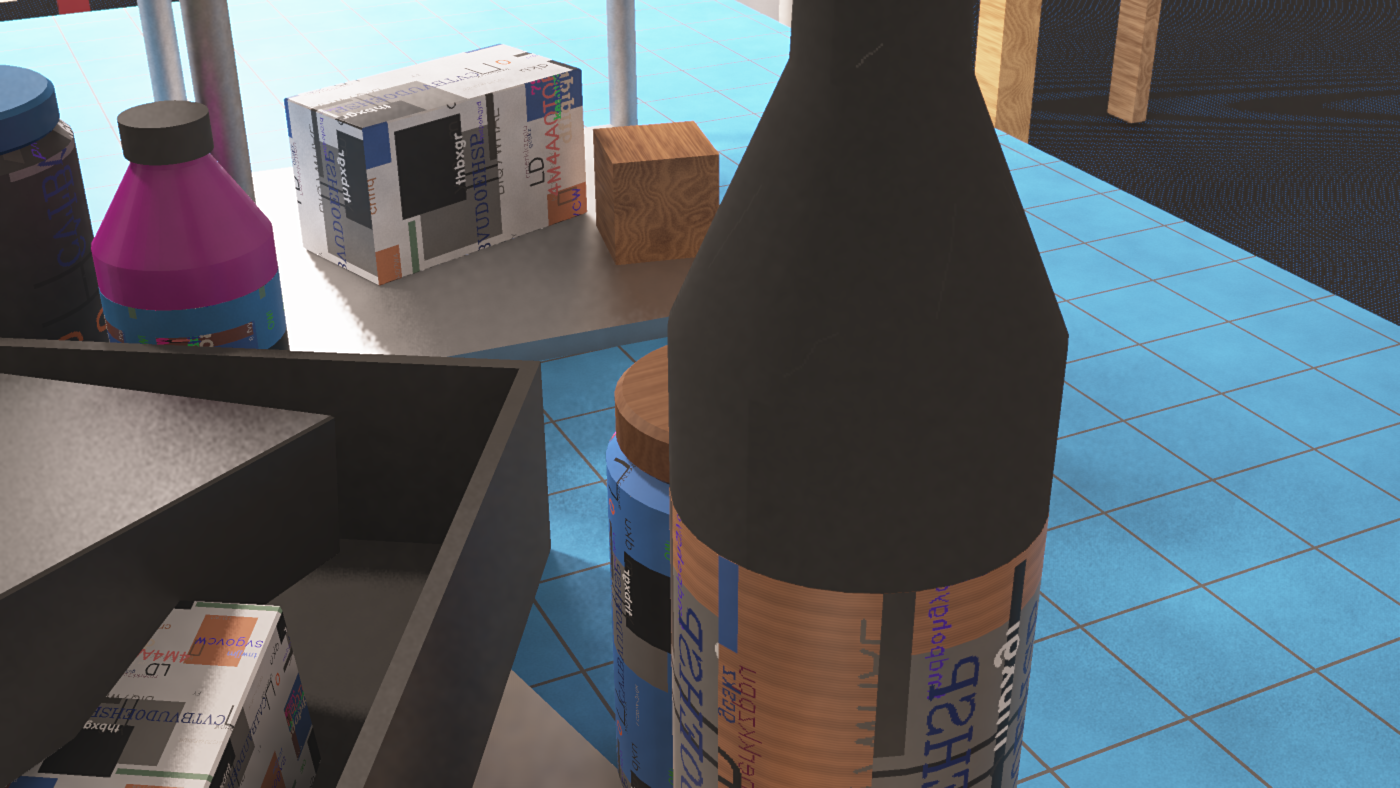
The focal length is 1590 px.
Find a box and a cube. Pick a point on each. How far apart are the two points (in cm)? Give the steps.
Box: at (437, 159), depth ≈ 74.8 cm
Cube: at (654, 190), depth ≈ 75.6 cm
Gap across the image ≈ 10.2 cm
Depth gap = 75.6 - 74.8 = 0.8 cm
Distance = √(gap across the image² + depth gap²) = √(10.2² + 0.8²) = 10.2 cm
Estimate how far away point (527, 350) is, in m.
0.698
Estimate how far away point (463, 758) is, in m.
0.449
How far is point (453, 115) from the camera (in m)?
0.746
